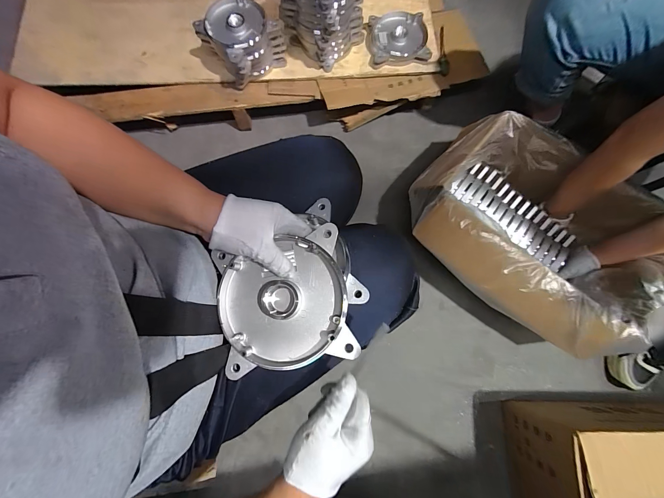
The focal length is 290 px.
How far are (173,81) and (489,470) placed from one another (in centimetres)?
116.6

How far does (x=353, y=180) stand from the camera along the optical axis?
1.376 ft

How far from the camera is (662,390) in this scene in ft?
2.115

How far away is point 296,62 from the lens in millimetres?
748

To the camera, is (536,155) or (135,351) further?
(536,155)

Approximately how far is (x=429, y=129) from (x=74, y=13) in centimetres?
97.5

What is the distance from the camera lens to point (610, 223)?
0.625 metres

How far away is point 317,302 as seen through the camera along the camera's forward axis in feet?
1.026

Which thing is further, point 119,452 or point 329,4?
point 329,4

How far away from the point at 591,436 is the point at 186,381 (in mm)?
620

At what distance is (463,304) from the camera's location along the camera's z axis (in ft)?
2.340

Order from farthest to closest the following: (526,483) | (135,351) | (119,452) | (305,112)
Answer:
(305,112) → (526,483) → (135,351) → (119,452)

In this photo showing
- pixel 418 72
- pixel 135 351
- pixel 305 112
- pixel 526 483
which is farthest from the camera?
pixel 305 112

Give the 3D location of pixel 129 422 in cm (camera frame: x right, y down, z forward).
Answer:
(-12.1, 10.4, 17.2)

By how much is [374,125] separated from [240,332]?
2.295ft

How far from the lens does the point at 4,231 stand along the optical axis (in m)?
0.149

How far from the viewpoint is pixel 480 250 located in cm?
54.8

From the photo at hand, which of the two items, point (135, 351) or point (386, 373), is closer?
point (135, 351)

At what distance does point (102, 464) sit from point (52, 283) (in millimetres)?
102

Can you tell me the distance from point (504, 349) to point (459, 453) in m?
0.254

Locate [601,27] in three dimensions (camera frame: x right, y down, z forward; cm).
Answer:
(43.6, -35.8, 46.4)

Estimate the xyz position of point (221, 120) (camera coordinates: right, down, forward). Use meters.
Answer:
(-0.303, -0.353, 0.791)

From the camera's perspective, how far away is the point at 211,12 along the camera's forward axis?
63.4 cm
